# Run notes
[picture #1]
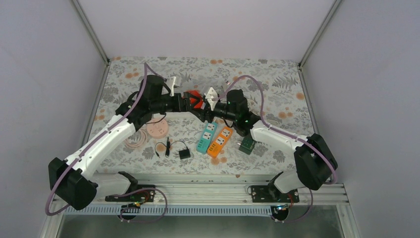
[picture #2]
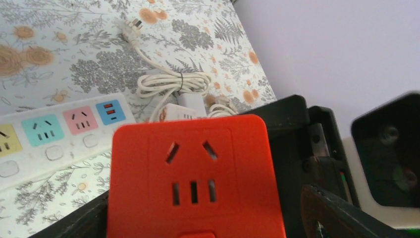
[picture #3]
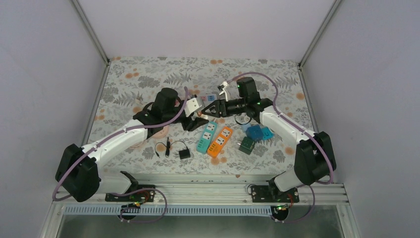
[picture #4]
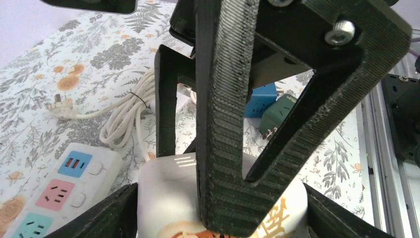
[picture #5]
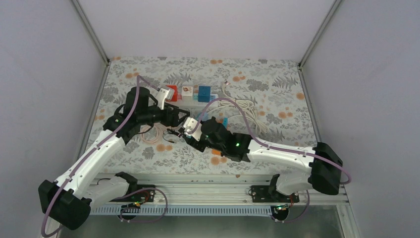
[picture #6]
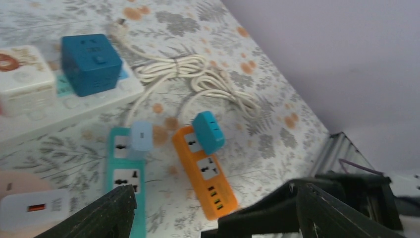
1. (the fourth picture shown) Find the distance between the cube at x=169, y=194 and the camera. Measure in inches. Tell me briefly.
Maybe 2.6 inches.
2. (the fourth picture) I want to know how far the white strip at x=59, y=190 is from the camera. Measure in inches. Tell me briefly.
Around 10.5 inches.
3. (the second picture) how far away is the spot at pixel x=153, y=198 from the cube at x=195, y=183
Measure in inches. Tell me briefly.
Best guess: 0.6 inches.
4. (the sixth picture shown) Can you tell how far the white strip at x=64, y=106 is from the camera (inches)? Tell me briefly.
11.5 inches.
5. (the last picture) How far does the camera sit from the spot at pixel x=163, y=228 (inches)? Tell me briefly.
I'd say 12.1 inches.
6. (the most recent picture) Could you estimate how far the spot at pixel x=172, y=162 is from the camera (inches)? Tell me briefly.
I'd say 14.4 inches.
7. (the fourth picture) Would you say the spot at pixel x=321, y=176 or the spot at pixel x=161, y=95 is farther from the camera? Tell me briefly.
The spot at pixel x=321, y=176 is the farther one.
